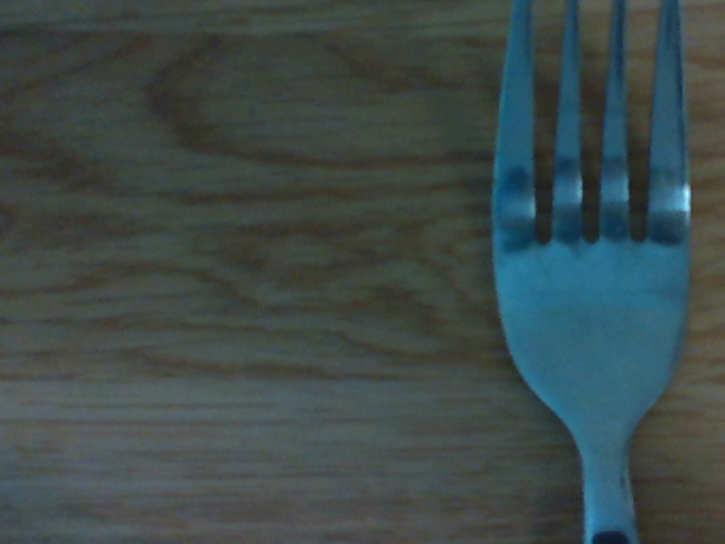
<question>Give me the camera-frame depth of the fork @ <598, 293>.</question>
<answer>17.5 cm</answer>
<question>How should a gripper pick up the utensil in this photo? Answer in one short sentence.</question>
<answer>Grip it by the narrow neck or handle rather than by the pointed end.</answer>
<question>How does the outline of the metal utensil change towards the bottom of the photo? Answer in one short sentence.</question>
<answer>It curves inward from a broad body to a narrow neck.</answer>
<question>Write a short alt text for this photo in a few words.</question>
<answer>Metal fork on a wood-grain surface</answer>
